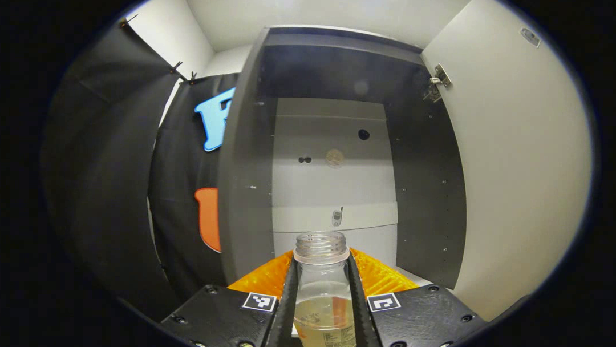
distance from camera to the surface at <291, 44> - 0.273 m
the surface at <215, 132> camera range - 0.796 m
the surface at <197, 183> camera distance - 0.725 m
